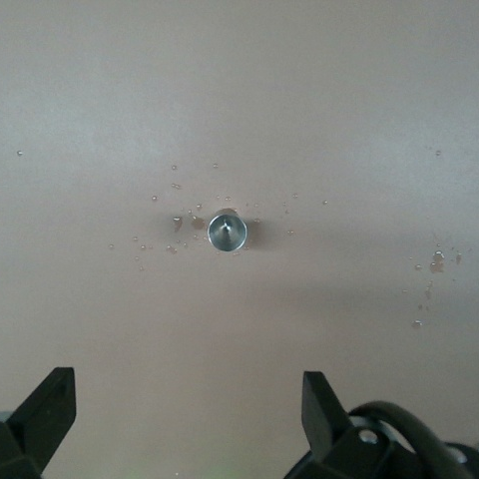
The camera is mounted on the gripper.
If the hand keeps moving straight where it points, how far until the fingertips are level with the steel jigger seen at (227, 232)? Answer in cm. 32.4
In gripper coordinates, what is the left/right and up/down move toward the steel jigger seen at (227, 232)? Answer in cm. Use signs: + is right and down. (2.6, -4.9)
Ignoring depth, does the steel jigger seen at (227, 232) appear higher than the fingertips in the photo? yes
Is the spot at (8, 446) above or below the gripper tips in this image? below
